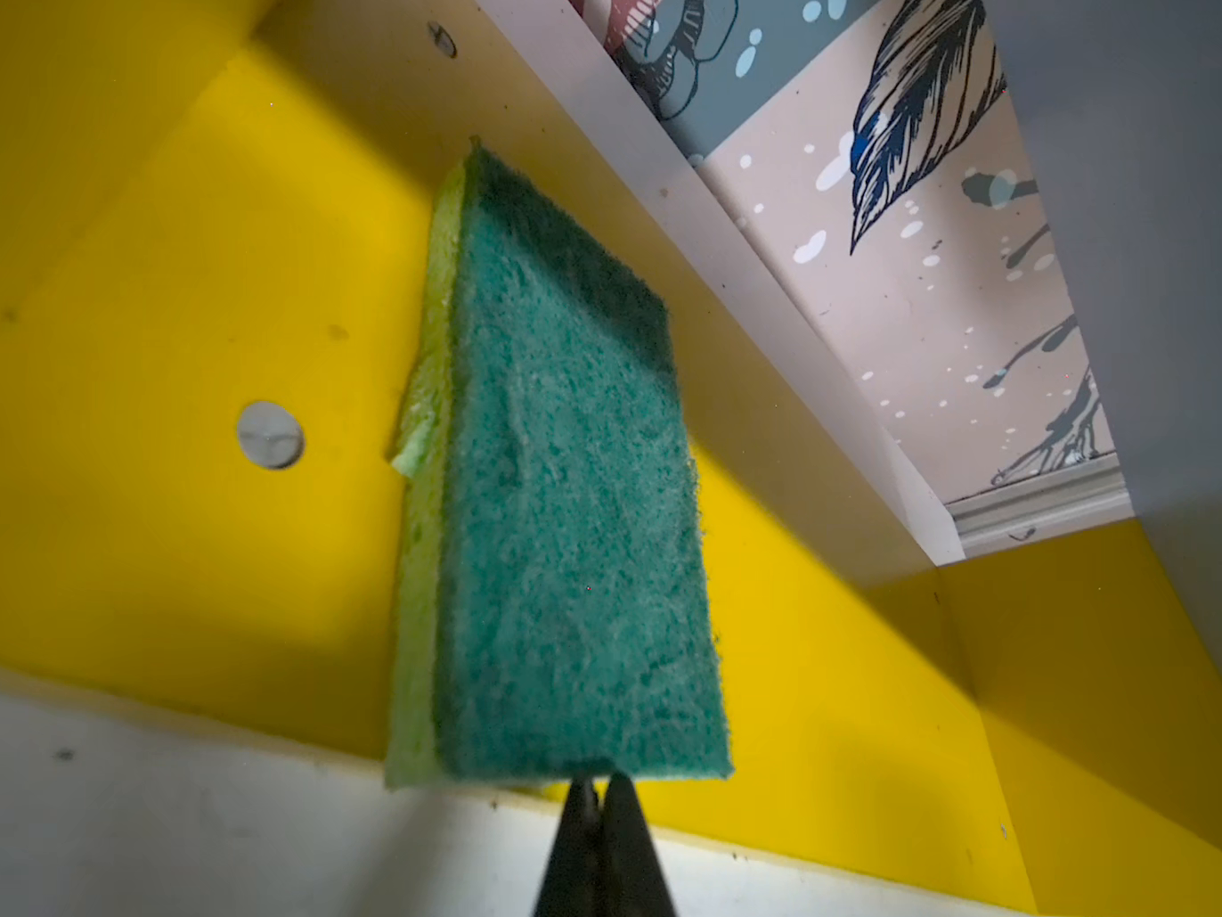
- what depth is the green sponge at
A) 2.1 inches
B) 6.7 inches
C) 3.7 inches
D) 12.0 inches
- C
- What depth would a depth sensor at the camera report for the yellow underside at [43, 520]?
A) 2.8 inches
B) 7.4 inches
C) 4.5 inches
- A
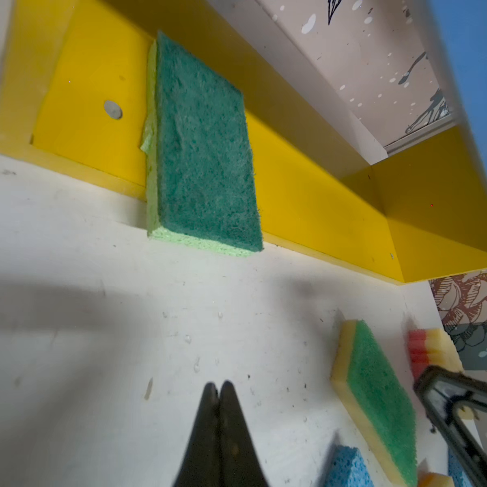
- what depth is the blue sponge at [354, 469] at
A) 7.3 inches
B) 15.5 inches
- A
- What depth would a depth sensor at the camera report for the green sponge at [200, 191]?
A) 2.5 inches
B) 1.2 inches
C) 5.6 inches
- C
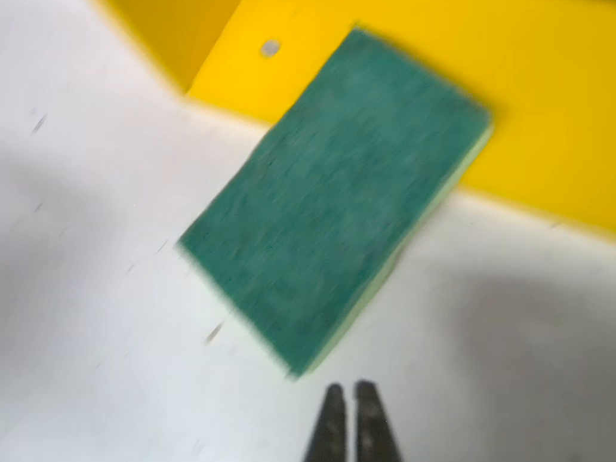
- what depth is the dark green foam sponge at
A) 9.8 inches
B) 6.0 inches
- B
